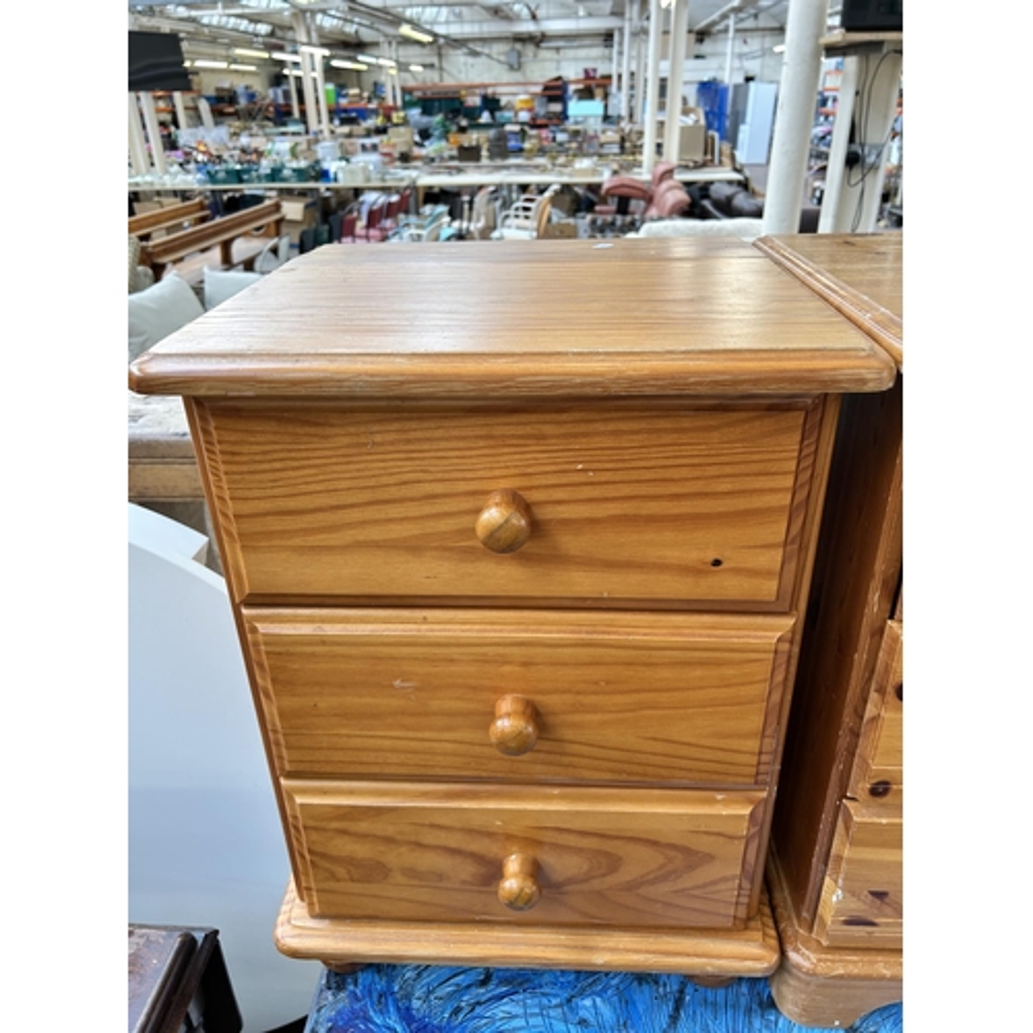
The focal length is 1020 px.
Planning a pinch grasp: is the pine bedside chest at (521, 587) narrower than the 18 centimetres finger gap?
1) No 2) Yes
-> 1
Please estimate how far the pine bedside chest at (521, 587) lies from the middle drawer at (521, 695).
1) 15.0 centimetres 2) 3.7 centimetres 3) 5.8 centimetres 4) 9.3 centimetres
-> 4
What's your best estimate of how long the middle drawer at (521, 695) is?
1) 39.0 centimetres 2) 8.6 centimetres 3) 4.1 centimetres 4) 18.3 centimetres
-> 1
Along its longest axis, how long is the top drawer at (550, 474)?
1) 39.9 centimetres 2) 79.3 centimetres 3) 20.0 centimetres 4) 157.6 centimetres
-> 1
